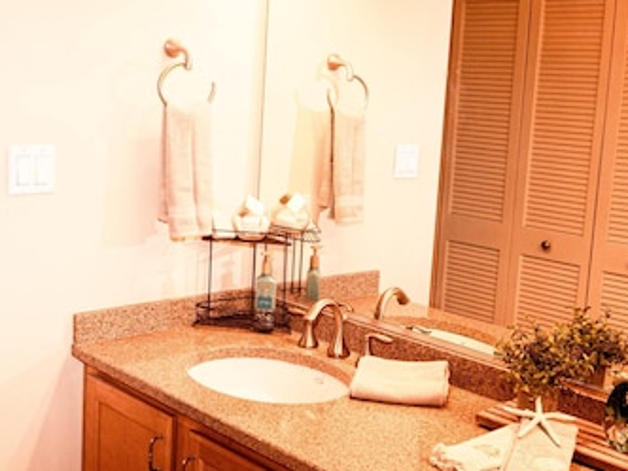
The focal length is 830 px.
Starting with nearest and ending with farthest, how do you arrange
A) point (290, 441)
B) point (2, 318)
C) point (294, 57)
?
point (290, 441), point (2, 318), point (294, 57)

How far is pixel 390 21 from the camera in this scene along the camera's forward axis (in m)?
2.16

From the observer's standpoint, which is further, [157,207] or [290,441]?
[157,207]

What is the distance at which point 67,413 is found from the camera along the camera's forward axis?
209cm

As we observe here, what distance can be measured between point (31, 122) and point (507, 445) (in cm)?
125

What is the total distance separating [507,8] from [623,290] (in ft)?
2.15

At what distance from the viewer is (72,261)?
6.65 ft

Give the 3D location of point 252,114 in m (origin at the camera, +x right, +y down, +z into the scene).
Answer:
(-0.18, -0.35, 2.36)

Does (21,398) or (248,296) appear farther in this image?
(248,296)

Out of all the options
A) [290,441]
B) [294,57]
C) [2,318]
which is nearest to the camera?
[290,441]

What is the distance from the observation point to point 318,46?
7.51 ft

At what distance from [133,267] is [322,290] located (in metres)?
0.53

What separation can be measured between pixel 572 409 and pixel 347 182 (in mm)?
859

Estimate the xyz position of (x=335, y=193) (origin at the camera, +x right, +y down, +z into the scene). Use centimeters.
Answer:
(6, -12, 227)

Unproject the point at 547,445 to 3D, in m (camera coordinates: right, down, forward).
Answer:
(0.41, 0.37, 1.48)

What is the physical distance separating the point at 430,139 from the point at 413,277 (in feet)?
1.13

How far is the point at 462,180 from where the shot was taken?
1945 millimetres

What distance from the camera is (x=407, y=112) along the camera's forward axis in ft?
6.89

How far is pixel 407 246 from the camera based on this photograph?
82.5 inches

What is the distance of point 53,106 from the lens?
193cm

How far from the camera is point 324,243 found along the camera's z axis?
7.65 feet

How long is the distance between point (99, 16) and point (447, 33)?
84 cm

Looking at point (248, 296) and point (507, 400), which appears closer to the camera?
point (507, 400)
